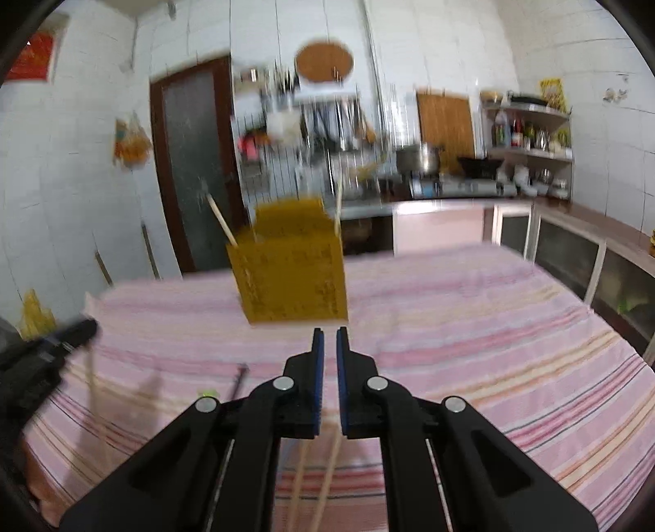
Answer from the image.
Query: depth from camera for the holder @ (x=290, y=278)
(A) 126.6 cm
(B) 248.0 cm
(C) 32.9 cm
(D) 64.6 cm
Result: C
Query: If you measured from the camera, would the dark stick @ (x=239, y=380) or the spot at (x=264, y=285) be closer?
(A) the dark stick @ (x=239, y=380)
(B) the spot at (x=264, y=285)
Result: A
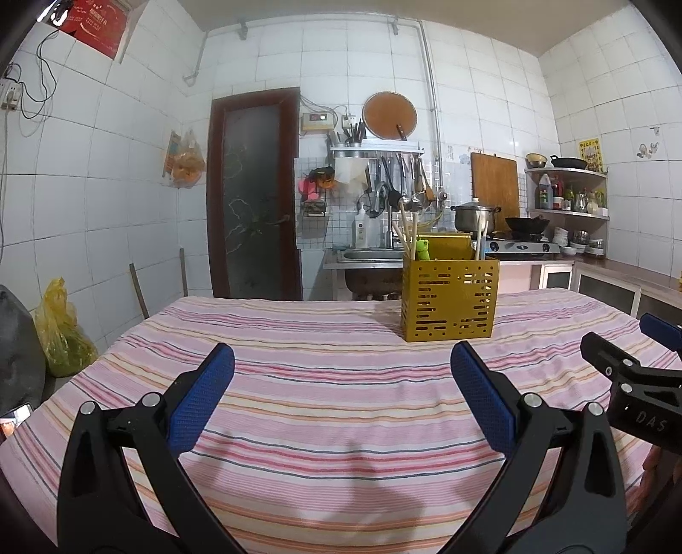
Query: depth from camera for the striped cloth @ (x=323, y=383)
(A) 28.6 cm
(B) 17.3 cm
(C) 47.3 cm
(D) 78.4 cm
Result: A
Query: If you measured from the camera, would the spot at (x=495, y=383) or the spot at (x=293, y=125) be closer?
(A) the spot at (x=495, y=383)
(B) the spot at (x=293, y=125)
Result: A
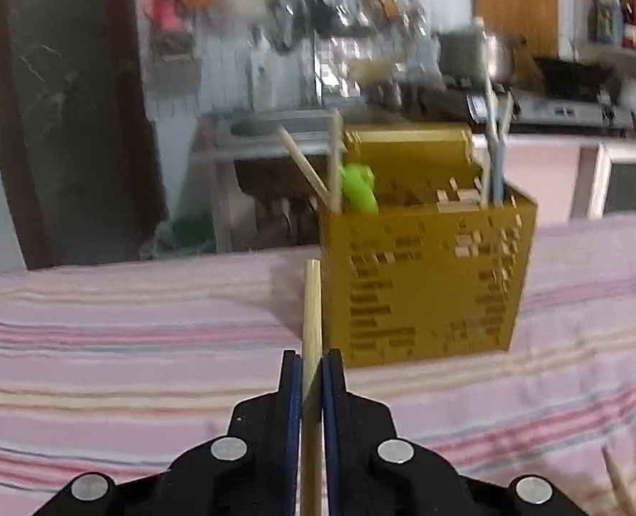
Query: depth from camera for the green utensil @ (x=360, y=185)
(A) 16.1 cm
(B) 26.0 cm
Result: B
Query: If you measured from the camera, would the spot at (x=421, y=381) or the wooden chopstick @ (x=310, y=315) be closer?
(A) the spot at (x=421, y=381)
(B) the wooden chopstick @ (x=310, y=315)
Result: B
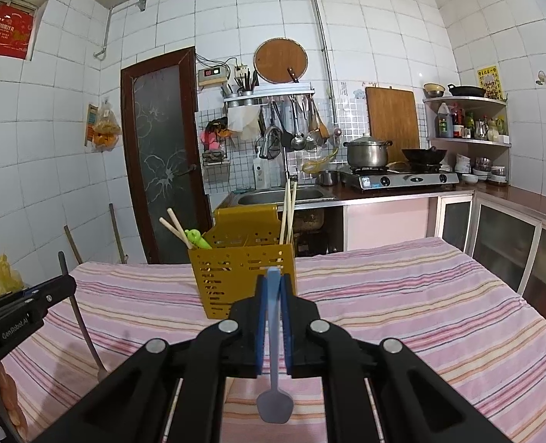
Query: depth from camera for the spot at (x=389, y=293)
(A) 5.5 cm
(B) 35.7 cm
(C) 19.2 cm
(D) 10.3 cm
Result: B
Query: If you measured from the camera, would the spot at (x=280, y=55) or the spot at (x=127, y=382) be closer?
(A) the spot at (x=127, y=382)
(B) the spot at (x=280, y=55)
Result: A
